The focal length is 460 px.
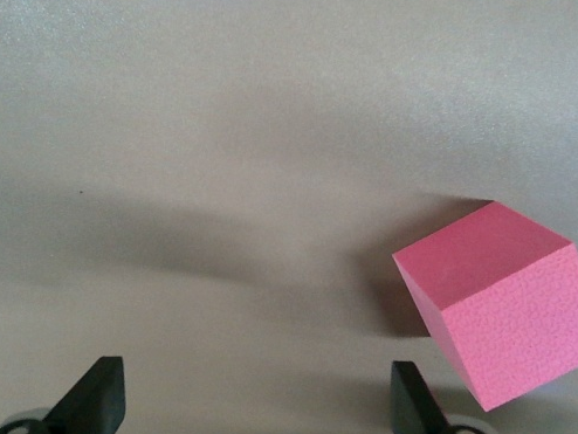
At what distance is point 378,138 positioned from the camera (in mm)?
218

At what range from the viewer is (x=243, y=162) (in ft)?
0.706

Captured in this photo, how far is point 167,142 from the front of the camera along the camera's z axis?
0.686 feet

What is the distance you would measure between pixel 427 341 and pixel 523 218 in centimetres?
9.0

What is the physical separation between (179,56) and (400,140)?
11.0cm

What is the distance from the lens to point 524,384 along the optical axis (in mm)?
201

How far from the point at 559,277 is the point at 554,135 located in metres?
0.080

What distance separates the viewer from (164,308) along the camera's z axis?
0.774ft

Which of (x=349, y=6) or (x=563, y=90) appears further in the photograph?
(x=563, y=90)

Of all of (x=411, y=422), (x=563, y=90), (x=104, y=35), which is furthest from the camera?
(x=563, y=90)

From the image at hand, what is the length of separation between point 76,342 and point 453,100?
22.7 cm

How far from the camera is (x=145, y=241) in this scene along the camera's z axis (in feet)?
0.733

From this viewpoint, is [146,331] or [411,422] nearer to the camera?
[411,422]

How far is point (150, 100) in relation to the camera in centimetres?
20.2

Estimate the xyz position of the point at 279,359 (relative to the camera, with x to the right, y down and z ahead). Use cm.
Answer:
(-0.6, 7.9, 25.2)

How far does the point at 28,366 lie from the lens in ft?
0.786

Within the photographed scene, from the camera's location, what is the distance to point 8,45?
0.623ft

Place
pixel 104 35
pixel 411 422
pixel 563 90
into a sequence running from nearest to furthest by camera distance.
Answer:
pixel 411 422
pixel 104 35
pixel 563 90

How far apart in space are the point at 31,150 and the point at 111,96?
0.149 feet

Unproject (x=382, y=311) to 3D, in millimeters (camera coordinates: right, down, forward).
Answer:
(51, 52, 249)

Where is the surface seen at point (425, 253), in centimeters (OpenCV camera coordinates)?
(6.7, 1.8, 22.5)
